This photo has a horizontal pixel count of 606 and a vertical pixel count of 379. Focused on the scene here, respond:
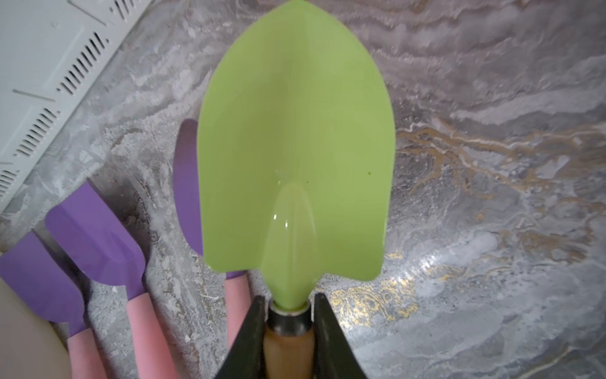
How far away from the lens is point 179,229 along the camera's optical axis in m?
0.187

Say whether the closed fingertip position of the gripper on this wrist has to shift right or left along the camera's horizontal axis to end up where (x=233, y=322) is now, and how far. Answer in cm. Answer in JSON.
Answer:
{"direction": "left", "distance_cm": 4.5}

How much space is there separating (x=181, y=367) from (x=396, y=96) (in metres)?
0.273

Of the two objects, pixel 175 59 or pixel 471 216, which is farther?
pixel 175 59

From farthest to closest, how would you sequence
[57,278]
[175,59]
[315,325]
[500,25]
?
1. [57,278]
2. [175,59]
3. [500,25]
4. [315,325]

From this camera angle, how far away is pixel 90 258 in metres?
0.195

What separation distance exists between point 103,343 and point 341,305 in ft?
0.806

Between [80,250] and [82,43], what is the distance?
165mm

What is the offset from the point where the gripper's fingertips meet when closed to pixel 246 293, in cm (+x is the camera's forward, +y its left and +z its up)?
(6.4, 3.7, -2.3)

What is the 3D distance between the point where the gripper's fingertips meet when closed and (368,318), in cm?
8.4

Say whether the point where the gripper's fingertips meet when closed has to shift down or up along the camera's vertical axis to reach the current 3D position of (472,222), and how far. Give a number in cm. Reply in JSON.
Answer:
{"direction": "up", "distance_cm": 3.0}

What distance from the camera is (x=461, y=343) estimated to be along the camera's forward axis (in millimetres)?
138

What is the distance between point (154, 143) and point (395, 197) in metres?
0.204

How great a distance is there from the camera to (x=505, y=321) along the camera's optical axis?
0.430ft

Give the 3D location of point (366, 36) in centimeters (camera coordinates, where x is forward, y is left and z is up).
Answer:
(14.5, -4.9, 9.6)

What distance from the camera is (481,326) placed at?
13.4cm

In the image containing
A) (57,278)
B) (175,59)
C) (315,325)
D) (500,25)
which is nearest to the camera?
(315,325)

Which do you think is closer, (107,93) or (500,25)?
(500,25)

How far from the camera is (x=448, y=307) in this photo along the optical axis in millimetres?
139

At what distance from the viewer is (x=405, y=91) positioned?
141 millimetres

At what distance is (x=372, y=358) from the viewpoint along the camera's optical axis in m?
0.151

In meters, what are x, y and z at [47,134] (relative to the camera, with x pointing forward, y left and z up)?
(0.202, 0.237, 0.048)

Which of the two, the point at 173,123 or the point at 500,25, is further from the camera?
the point at 173,123

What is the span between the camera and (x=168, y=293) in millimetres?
192

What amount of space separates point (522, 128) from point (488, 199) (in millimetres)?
43

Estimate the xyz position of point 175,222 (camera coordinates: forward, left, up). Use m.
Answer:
(0.188, 0.106, -0.029)

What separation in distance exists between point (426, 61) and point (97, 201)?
0.270 m
